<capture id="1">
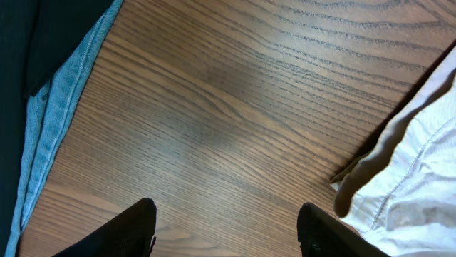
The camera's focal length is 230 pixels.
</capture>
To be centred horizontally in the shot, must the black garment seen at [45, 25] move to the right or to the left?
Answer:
Right
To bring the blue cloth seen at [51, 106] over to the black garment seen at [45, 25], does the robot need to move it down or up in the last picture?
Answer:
Up
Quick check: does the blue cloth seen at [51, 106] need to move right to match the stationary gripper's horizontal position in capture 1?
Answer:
Yep
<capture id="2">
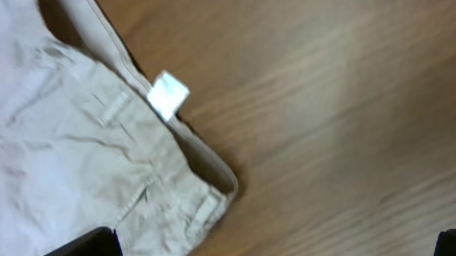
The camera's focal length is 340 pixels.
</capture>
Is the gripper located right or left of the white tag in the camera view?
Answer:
Right
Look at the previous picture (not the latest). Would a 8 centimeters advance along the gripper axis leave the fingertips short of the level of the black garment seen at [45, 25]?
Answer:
Yep
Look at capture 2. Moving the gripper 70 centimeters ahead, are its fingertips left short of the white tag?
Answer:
Nope
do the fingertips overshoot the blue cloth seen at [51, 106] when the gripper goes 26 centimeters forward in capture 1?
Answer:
Yep
